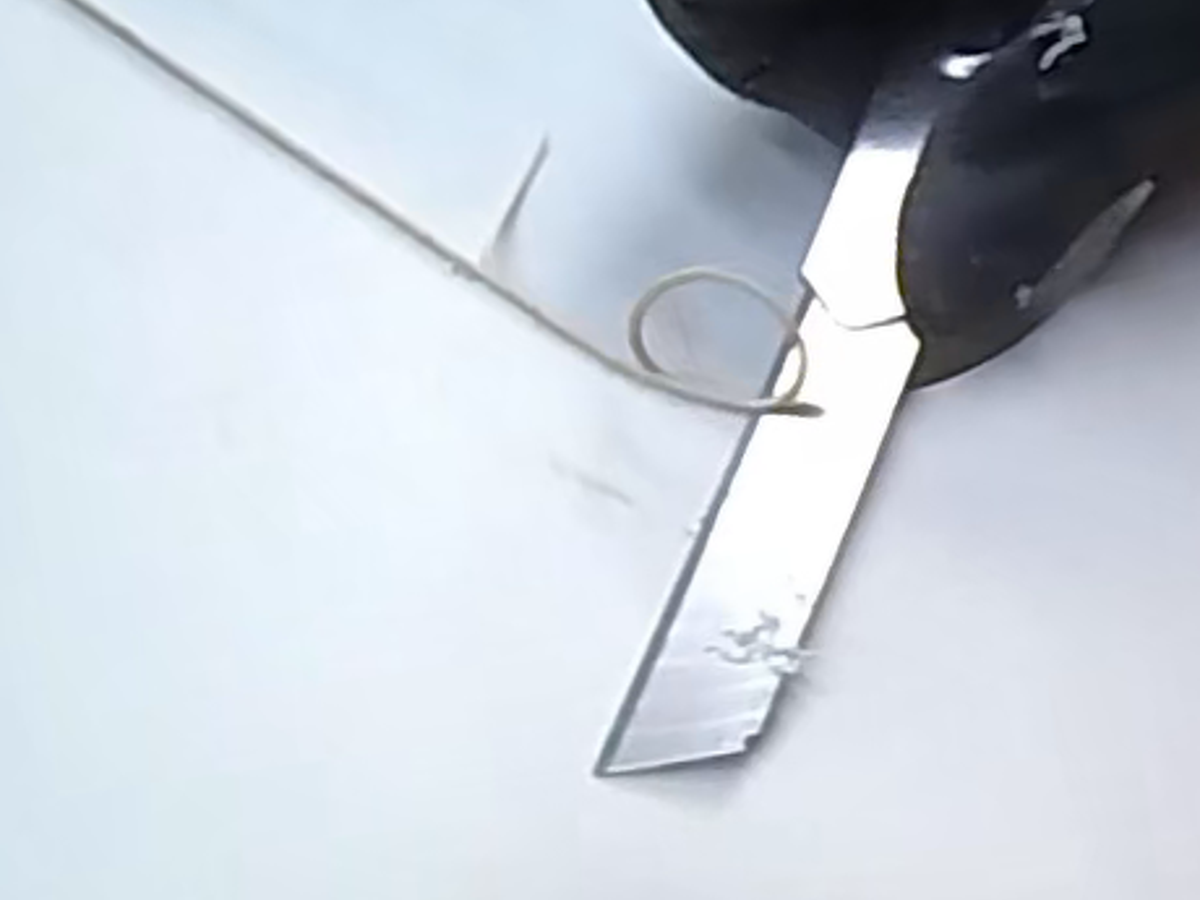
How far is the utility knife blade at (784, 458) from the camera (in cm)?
19.9
